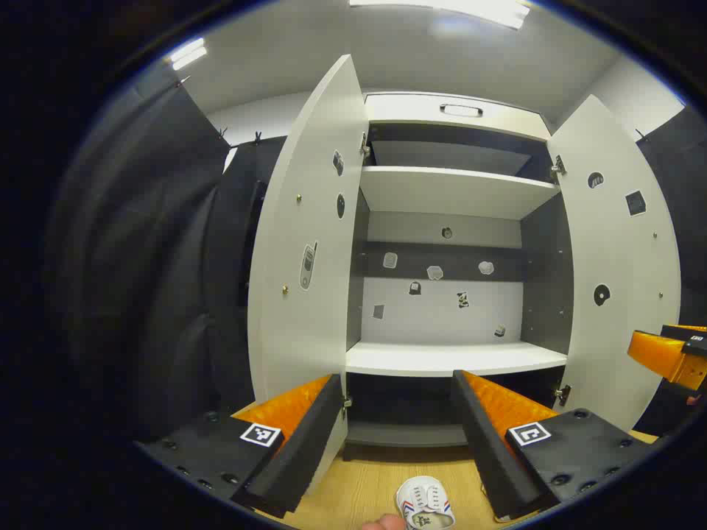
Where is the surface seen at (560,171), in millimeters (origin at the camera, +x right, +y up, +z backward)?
(444, 248, -330)

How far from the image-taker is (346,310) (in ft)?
1.274

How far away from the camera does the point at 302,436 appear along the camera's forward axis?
77 mm

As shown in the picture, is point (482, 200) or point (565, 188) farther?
point (482, 200)

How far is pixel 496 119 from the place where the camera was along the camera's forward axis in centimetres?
41.6

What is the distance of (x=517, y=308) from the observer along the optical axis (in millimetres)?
551

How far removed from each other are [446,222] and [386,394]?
0.583 meters

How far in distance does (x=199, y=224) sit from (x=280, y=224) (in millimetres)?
926

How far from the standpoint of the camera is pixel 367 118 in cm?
46.2

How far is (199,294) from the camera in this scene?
82.8 cm

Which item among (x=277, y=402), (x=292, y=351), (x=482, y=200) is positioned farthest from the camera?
(x=482, y=200)

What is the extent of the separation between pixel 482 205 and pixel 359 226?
321 mm

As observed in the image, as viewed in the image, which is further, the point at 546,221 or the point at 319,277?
the point at 546,221

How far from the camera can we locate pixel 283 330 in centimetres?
19.2

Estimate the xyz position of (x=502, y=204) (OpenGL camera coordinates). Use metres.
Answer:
(0.370, 0.181, -0.492)

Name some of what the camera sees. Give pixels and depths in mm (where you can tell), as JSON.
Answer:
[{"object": "small white shoe", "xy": [426, 503]}, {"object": "white shoe cabinet", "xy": [442, 357], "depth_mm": 430}]

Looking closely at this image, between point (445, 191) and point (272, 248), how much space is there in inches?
17.58

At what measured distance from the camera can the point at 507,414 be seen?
72 mm
